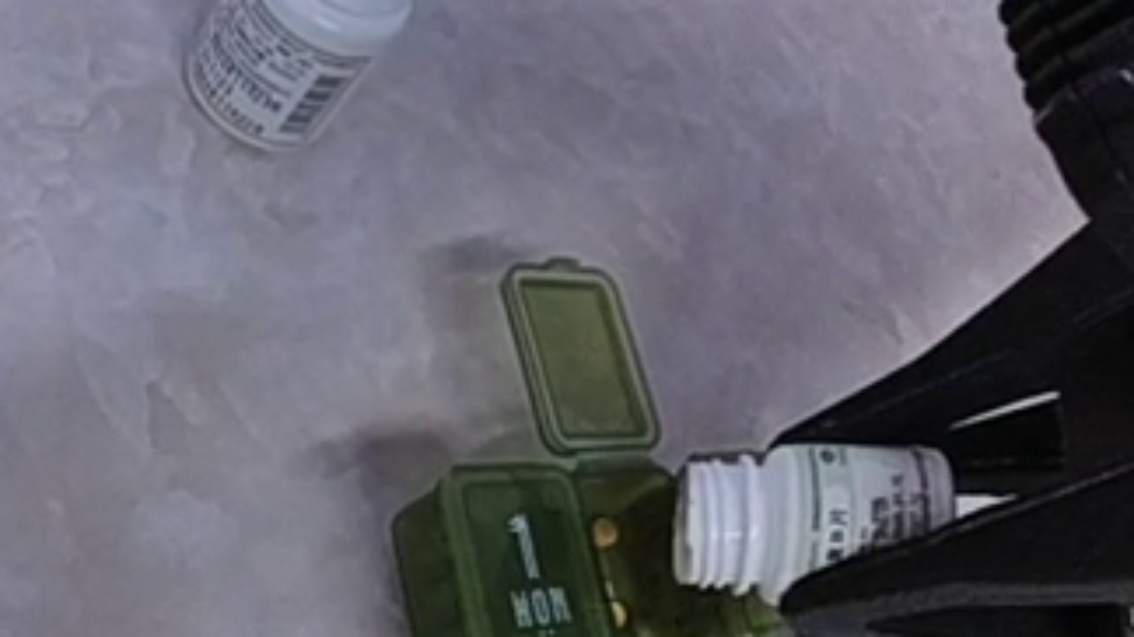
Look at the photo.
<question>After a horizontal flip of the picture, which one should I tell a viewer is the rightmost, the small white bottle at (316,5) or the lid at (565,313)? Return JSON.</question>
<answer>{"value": "the small white bottle"}</answer>
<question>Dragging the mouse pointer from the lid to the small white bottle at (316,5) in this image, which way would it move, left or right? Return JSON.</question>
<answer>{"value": "left"}</answer>
